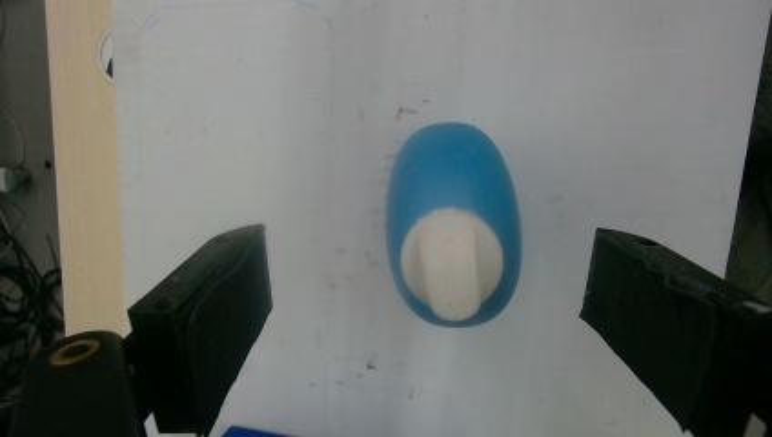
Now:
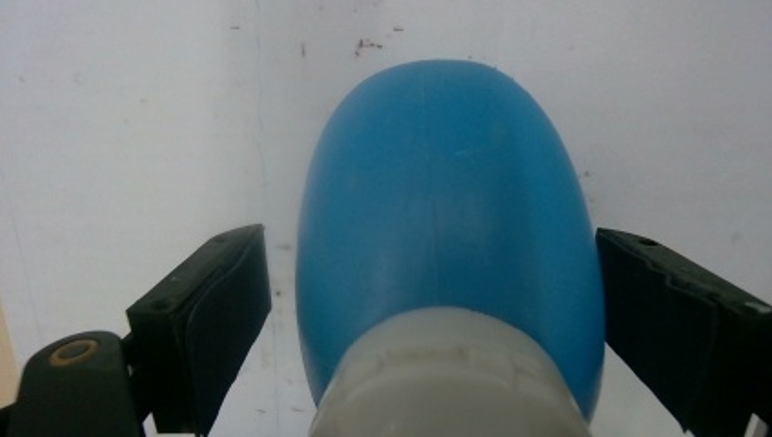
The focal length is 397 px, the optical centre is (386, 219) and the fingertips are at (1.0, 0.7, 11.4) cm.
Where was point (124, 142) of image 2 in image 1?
[232, 175]
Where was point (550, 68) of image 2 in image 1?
[529, 126]
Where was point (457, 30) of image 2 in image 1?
[466, 101]
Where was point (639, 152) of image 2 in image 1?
[593, 183]
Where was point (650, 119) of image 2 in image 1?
[599, 160]
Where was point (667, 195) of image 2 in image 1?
[615, 214]
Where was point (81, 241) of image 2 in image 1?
[189, 246]
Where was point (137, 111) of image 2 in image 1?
[243, 154]
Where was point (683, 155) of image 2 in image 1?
[623, 185]
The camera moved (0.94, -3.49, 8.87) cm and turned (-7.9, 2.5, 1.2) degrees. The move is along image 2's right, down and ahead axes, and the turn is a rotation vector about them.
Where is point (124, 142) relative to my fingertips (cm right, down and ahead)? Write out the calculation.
In image 1: (232, 175)
Lens distortion: small
With the camera's turn undone = (232, 175) rotated by (7.9, -2.5, -1.2) degrees = (206, 121)
Parallax in x = 206 - 124 = 82 px
Pixels from centre = 206 - 386 = -180 px
Depth = (focal length * move right - pixels from centre * move ahead) / parallax = (397 * 0.94 - (-180) * 8.87) / 82 = (373.18 - (-1596.6)) / 82 = 1969.78 / 82 = 24.0 cm
Right of the camera: about -16.0 cm
Down from the camera: about -4.7 cm
Offset = (right, down, depth) - fingertips = (-16.0, -4.7, 24.0) - (1.0, 0.7, 11.4) = (-17.0, -5.4, 12.6) cm
If I closed now, would that point be between the fingertips? no
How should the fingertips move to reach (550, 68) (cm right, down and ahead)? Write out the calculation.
In image 1: (529, 126)
Lens distortion: small
With the camera's turn undone = (529, 126) rotated by (7.9, -2.5, -1.2) degrees = (513, 65)
Parallax in x = 513 - 550 = -37 px
Pixels from centre = 513 - 386 = 127 px
Depth = (focal length * move right - pixels from centre * move ahead) / parallax = (397 * 0.94 - 127 * 8.87) / (-37) = (373.18 - 1126.49) / (-37) = -753.31 / (-37) = 20.4 cm
Right of the camera: about 8.6 cm
Down from the camera: about -7.9 cm
Offset = (right, down, depth) - fingertips = (8.6, -7.9, 20.4) - (1.0, 0.7, 11.4) = (7.6, -8.6, 9.0) cm
If I closed now, would that point be between the fingertips? no
